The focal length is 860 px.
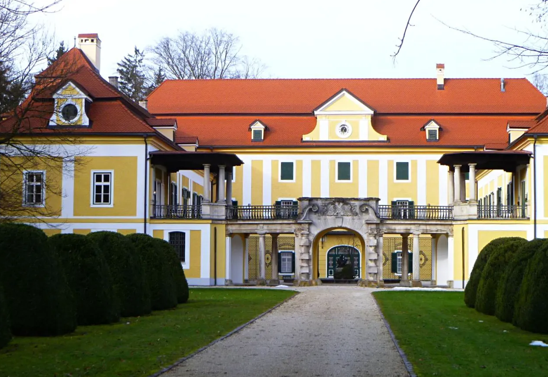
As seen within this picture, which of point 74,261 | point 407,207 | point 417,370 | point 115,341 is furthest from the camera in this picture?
point 407,207

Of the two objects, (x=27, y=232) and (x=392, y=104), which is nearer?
(x=27, y=232)

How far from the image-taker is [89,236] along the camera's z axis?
65.9 ft

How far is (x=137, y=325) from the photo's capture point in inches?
744

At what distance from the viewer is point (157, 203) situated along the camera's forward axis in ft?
144

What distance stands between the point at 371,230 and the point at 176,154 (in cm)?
998

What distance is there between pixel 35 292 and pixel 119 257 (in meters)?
4.87

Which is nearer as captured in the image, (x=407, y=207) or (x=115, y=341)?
(x=115, y=341)

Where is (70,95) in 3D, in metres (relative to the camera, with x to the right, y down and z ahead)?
(-9.85, -4.52, 42.07)

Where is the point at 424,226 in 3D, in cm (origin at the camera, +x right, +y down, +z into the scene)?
(723, 182, 4090)

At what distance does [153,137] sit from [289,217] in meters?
7.76

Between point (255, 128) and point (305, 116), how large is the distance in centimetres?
377

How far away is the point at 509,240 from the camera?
924 inches

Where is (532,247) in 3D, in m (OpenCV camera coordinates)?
(6.00, 1.38, 19.57)

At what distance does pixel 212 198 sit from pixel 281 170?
6283 mm

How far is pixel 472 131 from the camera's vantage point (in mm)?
52830

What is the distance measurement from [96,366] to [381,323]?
928cm

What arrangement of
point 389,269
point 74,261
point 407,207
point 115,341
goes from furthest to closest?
point 389,269 > point 407,207 > point 74,261 > point 115,341

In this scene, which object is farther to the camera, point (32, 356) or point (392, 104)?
point (392, 104)

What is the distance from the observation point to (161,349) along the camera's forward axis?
1430 cm

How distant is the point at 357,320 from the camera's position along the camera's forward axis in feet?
68.7

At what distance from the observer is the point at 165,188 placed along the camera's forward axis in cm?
4586

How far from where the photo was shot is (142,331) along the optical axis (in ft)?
58.0
